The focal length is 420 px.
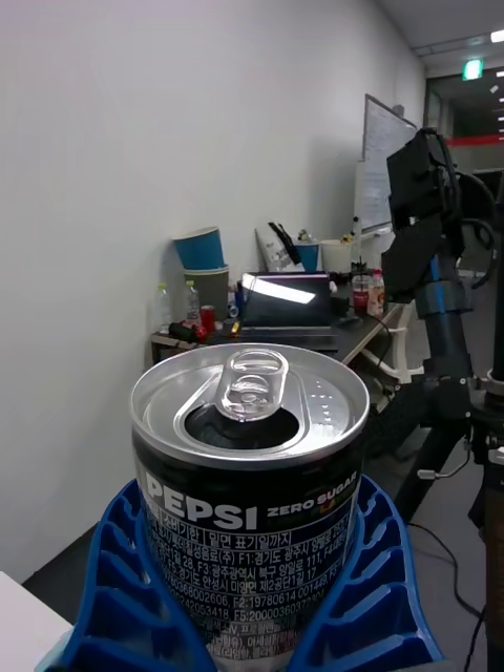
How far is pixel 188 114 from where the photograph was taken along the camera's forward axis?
1.708 meters

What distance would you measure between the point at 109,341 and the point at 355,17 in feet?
10.577

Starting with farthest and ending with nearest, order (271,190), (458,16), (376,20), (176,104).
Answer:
(458,16), (376,20), (271,190), (176,104)

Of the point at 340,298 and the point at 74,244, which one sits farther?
the point at 340,298

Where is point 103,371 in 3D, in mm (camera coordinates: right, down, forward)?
(-530, 118, 1510)

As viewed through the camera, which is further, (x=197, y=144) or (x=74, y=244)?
(x=197, y=144)

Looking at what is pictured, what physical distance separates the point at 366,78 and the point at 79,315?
3414 millimetres

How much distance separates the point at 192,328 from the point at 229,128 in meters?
1.031

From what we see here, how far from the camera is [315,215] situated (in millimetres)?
2958

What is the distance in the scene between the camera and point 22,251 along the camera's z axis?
3.914 feet

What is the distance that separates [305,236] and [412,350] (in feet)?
3.229

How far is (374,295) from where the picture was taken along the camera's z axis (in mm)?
1789

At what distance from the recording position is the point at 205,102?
1781 mm

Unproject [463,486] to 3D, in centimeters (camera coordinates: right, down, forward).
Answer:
(97.1, 66.6, 183.8)

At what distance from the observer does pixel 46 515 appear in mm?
1385

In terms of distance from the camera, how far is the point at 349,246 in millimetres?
2426

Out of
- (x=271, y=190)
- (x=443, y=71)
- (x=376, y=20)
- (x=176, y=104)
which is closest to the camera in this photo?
(x=176, y=104)

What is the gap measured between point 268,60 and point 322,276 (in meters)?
1.349

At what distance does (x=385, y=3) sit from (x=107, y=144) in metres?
3.643

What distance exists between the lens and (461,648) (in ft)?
3.807

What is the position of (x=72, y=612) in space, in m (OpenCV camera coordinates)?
(-0.548, 0.858, 1.273)

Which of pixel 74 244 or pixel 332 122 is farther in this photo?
pixel 332 122

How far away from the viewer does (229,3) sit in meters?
1.837
